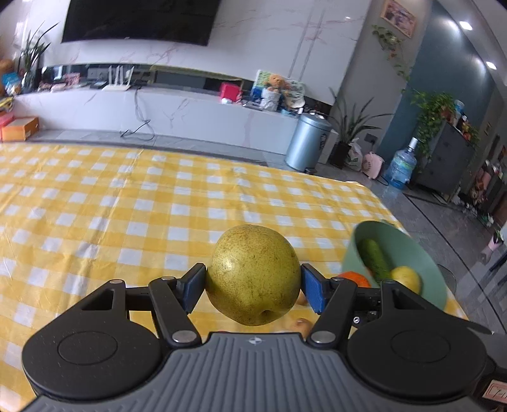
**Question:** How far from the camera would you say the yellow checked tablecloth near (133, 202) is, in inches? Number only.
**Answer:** 14.2

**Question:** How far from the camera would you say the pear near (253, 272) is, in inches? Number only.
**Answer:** 4.8

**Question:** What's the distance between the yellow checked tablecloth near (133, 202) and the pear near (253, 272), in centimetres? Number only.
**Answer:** 31.7

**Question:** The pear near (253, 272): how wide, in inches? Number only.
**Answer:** 2.1

